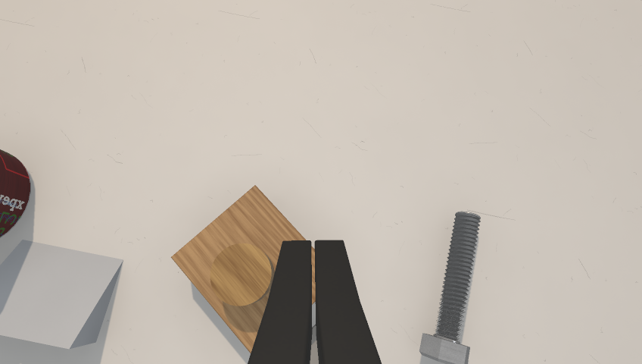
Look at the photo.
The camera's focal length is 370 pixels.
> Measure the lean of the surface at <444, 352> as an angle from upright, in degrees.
around 89 deg
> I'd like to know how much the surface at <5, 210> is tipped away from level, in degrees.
around 90 deg
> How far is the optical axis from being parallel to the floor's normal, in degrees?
around 16 deg
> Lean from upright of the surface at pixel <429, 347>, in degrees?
around 30 deg
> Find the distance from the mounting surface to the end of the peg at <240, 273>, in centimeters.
around 1.9 cm
